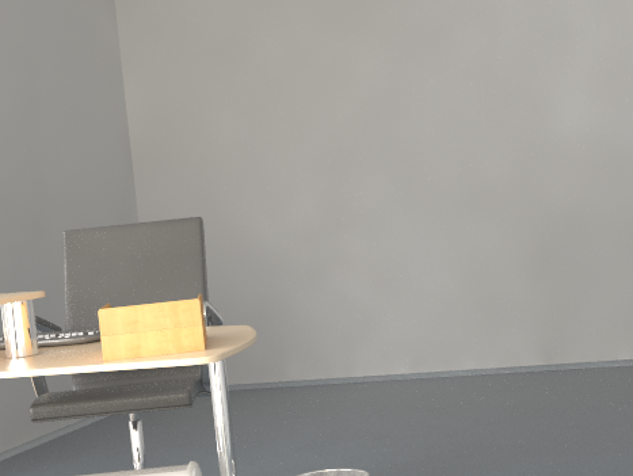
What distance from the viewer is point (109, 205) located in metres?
7.19

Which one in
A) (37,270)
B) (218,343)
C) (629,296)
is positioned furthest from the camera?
(629,296)

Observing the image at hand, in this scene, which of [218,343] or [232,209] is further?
[232,209]

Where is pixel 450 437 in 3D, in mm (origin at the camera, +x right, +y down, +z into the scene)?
(580, 862, 5170)

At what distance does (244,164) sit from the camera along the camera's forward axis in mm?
7341

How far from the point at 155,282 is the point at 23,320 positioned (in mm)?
1111

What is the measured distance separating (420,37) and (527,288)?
158 centimetres

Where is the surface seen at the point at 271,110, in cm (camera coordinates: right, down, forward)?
(-27, -77, 728)

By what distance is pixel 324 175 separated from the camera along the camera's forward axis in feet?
23.6

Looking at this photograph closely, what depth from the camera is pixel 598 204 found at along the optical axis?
6.76 metres

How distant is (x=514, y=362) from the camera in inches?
273

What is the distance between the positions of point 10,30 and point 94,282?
2654 millimetres

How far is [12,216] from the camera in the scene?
20.1 ft

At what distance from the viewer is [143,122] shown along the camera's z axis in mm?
7518

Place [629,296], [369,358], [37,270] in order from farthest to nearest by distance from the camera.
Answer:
1. [369,358]
2. [629,296]
3. [37,270]

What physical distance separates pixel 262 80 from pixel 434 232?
139 centimetres

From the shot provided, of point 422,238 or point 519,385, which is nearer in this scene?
point 519,385

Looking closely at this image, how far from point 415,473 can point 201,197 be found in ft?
10.9

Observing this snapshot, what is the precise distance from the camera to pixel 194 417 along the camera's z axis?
6485 mm

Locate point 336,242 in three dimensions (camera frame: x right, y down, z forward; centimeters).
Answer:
(12, 3, 720)

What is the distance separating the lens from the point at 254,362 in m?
7.38

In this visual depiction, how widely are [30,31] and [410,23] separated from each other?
215 cm
